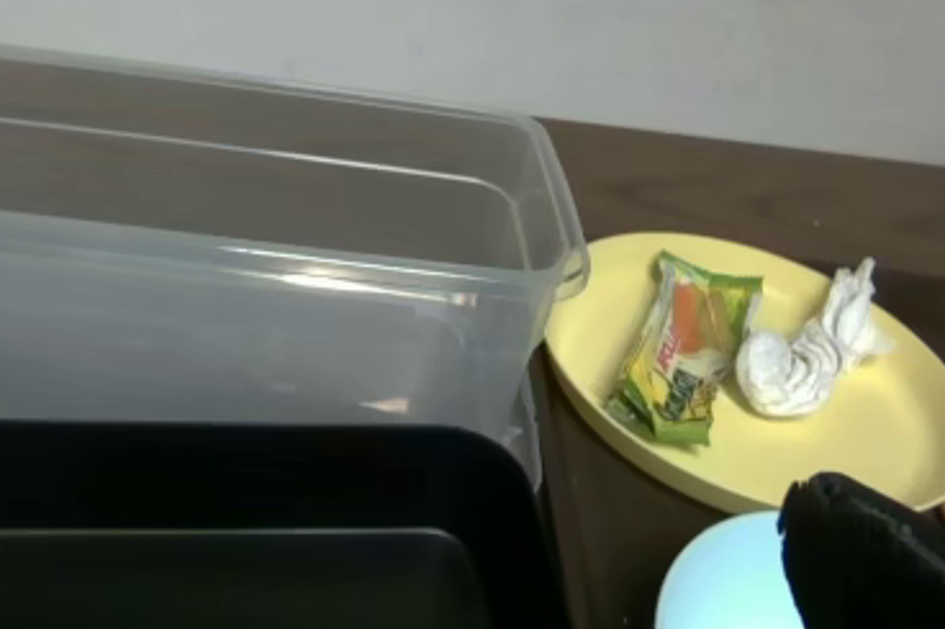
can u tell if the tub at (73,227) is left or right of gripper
left
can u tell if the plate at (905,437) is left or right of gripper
right
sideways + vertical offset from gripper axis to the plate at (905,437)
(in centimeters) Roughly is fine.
right by 22, then down by 16
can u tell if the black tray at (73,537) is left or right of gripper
left
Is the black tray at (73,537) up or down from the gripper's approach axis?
down
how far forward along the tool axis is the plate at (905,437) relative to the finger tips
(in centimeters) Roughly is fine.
21
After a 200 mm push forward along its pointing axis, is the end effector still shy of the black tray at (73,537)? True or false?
false
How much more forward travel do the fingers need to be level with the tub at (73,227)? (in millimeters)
148
